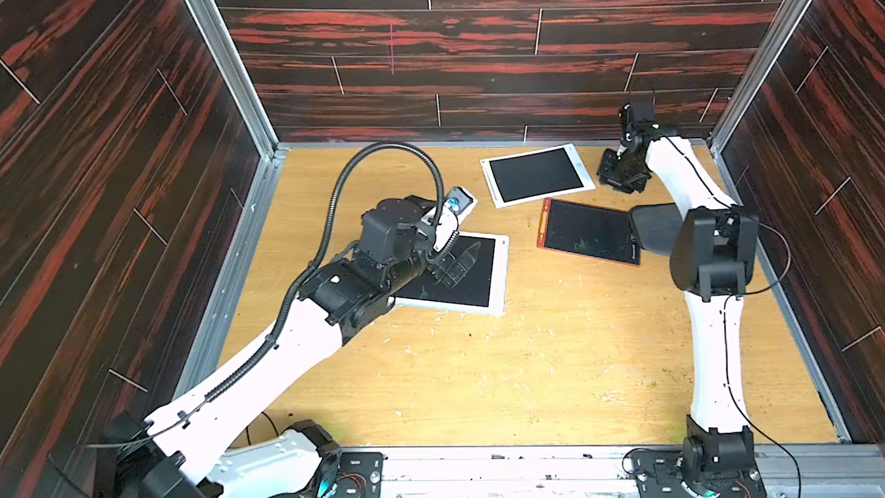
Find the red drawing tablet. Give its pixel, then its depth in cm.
(569, 228), 107.3 cm
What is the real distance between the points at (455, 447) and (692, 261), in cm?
49.5
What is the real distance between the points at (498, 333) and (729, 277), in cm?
42.9
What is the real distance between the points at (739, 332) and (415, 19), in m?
0.80
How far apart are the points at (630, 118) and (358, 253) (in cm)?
58.9
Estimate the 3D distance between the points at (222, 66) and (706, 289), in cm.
104.4
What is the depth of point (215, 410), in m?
0.42
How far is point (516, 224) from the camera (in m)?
1.06
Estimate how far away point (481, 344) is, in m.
0.90
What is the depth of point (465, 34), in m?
0.99
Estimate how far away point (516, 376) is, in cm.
85.9
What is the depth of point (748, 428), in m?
0.66
